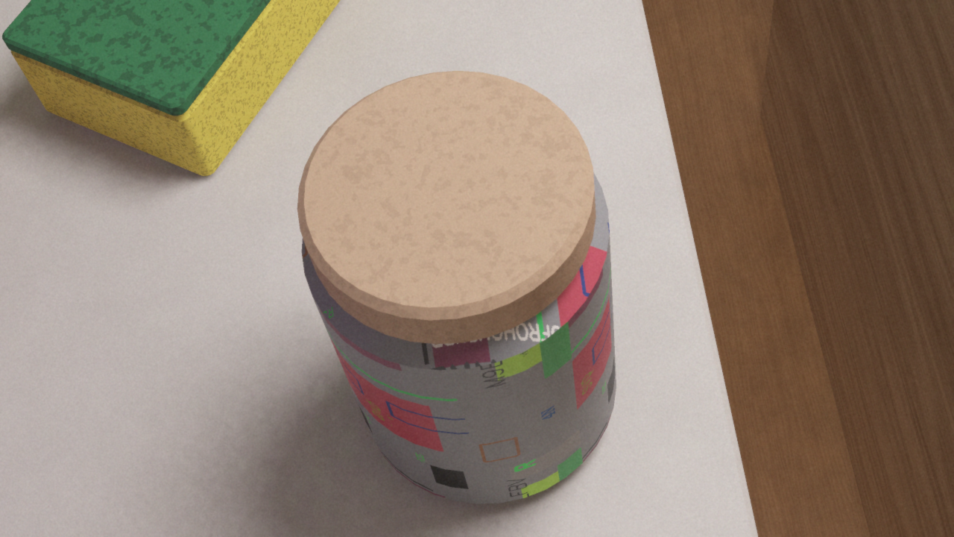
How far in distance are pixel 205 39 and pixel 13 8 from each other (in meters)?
0.113

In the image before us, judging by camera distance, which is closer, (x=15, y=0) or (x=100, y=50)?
(x=100, y=50)

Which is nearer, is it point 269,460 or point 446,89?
point 446,89

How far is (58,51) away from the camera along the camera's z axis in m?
0.434

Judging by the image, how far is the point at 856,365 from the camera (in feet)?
4.221

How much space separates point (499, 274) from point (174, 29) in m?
0.188

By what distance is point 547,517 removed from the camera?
1.243 feet

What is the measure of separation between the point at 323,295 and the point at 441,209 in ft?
0.119

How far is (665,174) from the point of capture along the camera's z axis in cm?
43.3

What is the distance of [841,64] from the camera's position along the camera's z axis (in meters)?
1.184

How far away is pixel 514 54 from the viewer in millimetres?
464

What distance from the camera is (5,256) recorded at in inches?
17.48

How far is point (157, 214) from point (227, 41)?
0.062 m

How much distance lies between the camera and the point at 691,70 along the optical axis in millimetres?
1645

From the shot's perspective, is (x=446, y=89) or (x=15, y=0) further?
(x=15, y=0)

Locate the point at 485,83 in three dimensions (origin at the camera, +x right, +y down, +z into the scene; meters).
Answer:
(0.002, -0.043, 0.321)

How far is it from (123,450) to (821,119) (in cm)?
100.1

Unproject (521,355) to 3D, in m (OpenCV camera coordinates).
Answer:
(0.010, 0.020, 0.307)

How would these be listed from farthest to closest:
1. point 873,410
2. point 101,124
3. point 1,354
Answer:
point 873,410 > point 101,124 > point 1,354

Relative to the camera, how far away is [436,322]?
0.962 ft

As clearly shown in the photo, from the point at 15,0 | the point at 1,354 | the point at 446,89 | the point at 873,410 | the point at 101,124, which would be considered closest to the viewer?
the point at 446,89

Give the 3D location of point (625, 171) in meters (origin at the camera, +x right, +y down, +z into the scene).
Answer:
(0.047, -0.031, 0.435)

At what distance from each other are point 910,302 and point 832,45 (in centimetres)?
26.2
